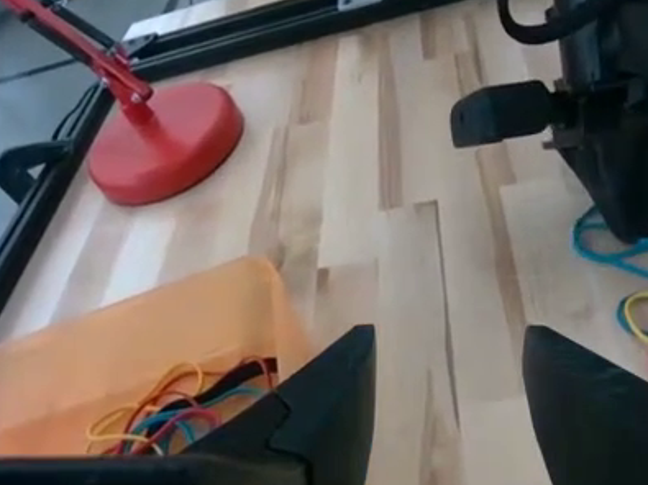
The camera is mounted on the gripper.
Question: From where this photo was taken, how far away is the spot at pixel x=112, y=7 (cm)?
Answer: 333.6 centimeters.

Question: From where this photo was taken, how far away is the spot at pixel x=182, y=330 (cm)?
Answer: 33.0 centimeters.

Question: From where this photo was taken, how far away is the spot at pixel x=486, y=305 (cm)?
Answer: 29.9 centimeters.

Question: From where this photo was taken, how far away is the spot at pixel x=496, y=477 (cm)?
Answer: 23.8 centimeters.

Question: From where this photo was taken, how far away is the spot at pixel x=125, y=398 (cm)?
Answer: 35.2 centimeters.

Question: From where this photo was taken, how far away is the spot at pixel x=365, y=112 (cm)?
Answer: 46.6 centimeters.

